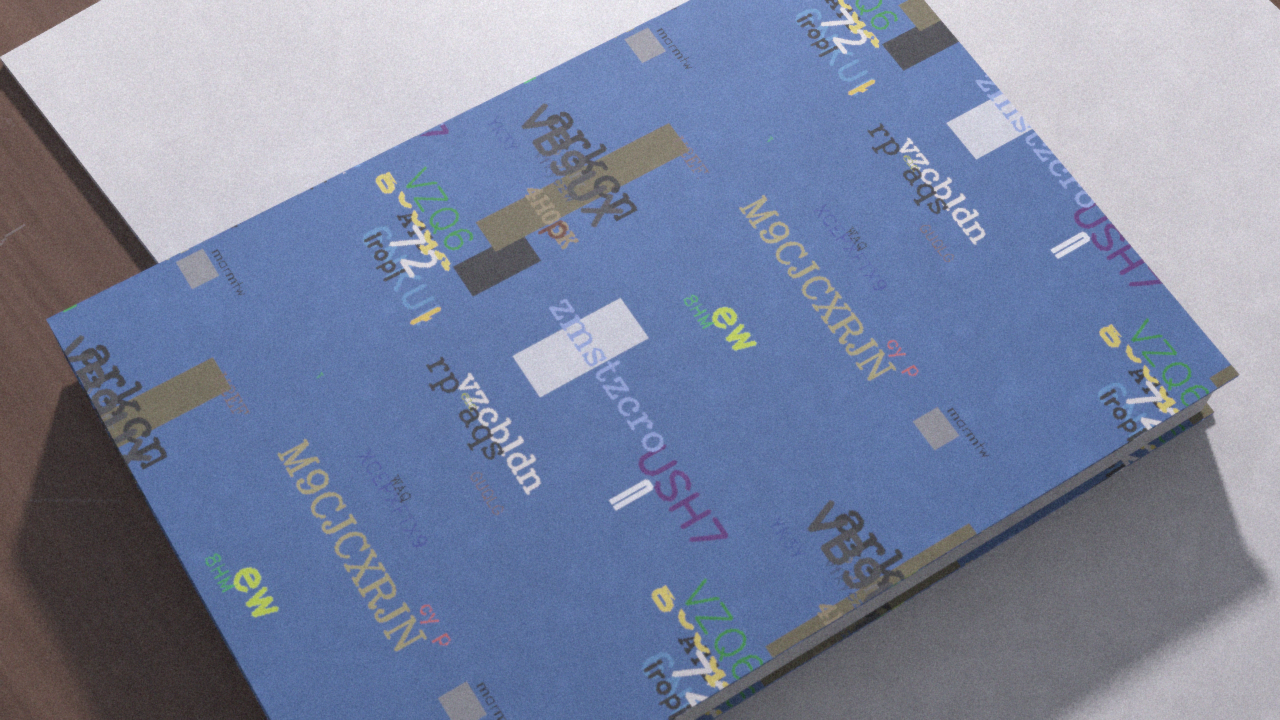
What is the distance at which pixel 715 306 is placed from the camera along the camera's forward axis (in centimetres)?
36.4

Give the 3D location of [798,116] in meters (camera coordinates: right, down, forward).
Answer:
(0.030, -0.047, 0.384)

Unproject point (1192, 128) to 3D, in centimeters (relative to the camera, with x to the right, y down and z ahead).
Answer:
(11.2, -4.7, 40.5)

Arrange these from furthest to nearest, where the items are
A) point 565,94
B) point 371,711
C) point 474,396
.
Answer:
1. point 565,94
2. point 474,396
3. point 371,711

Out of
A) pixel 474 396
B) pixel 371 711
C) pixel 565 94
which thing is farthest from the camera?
pixel 565 94

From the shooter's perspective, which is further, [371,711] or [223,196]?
[223,196]

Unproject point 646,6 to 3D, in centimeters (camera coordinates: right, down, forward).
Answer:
(0.1, -7.3, 41.5)

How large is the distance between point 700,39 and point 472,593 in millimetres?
122

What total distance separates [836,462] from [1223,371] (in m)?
0.074

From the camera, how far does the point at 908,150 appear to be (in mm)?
381

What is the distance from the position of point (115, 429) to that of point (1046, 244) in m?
0.172

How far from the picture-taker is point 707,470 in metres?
0.349

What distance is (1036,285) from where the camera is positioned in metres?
0.368

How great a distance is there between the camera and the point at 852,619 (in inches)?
13.84

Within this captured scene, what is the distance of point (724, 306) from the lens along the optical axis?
1.195 ft

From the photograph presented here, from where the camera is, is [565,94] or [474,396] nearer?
[474,396]

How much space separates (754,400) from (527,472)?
43 millimetres

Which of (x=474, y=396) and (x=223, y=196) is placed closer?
(x=474, y=396)

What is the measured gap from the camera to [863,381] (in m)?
0.358

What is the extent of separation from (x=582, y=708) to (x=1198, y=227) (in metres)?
0.160

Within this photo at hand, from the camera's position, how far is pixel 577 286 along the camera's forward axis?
0.365 m

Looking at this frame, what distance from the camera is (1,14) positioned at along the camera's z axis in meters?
0.412
